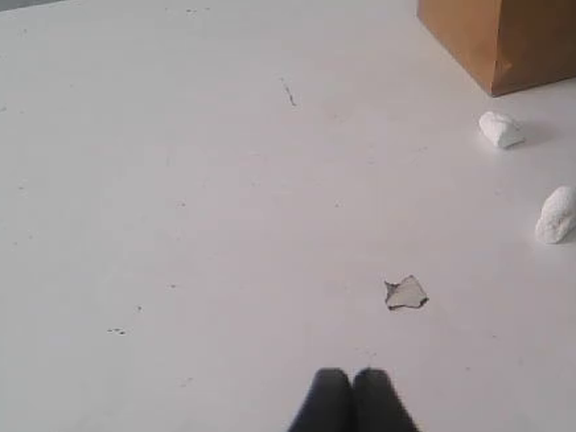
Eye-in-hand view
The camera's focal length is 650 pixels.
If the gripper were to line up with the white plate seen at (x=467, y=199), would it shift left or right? This photo doesn't show any white plate.
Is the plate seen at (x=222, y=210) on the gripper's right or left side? There isn't a plate in this view.
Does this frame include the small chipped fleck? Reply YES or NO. YES
